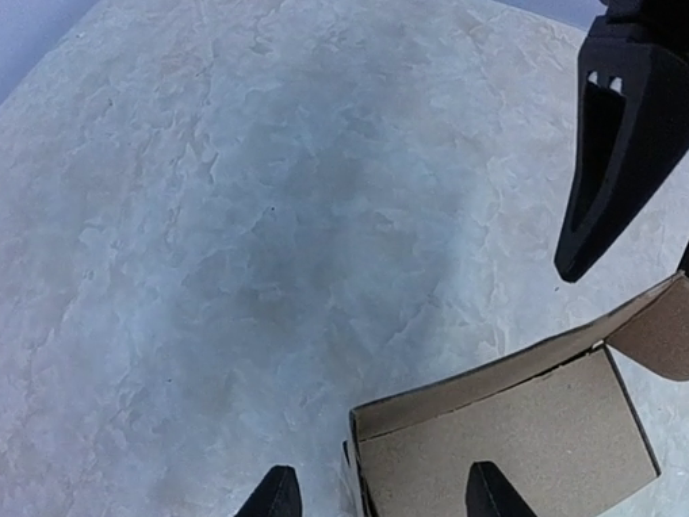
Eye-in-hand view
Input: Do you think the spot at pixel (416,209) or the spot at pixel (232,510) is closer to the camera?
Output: The spot at pixel (232,510)
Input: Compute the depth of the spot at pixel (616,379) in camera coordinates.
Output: 160 millimeters
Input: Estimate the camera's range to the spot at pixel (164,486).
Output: 235 millimeters
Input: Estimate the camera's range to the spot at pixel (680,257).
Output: 304 millimeters
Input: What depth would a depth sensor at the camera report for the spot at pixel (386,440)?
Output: 149 millimeters
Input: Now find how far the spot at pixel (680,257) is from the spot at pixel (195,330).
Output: 350 millimeters
